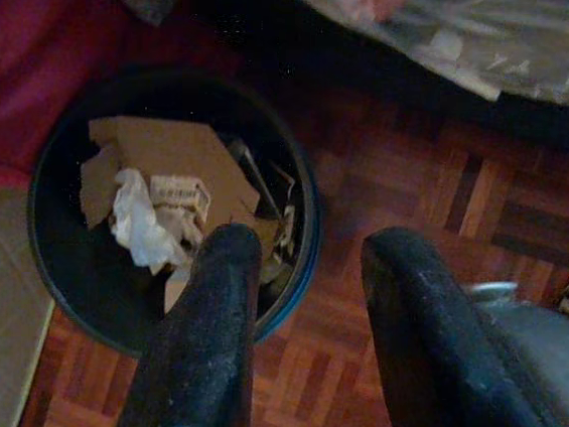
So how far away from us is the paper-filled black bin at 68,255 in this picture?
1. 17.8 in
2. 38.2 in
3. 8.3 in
1
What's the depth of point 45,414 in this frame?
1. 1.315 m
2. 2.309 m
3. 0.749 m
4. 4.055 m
3
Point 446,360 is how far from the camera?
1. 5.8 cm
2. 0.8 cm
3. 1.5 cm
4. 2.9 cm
1
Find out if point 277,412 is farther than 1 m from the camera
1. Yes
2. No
2
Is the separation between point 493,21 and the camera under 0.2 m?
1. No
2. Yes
1
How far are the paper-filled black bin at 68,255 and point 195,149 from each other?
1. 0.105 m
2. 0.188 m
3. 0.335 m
2
